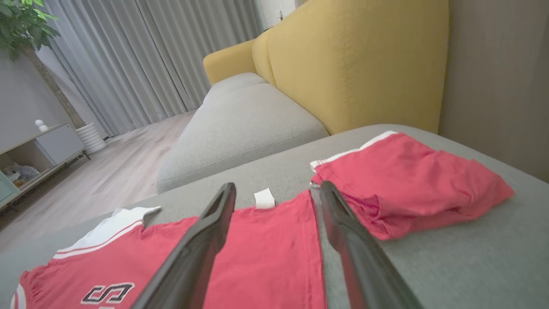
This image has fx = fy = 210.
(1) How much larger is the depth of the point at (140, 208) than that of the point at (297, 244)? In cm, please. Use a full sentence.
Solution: Relative to the point at (297, 244), the point at (140, 208) is further back by 16.3 cm.
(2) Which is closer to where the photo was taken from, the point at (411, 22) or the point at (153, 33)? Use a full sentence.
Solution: Depth-wise, of the point at (411, 22) and the point at (153, 33), the nearer is the point at (411, 22).
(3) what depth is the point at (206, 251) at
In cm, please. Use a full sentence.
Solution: The z-distance from the camera to the point at (206, 251) is 7.4 cm.
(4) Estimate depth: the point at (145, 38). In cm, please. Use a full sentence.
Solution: In camera coordinates, the point at (145, 38) has a depth of 293.4 cm.
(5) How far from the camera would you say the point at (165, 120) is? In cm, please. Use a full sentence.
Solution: Along the camera's viewing axis, the point at (165, 120) is 328.6 cm out.
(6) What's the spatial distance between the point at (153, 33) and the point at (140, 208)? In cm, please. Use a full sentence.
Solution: The vector from the point at (153, 33) to the point at (140, 208) has a length of 356.4 cm.
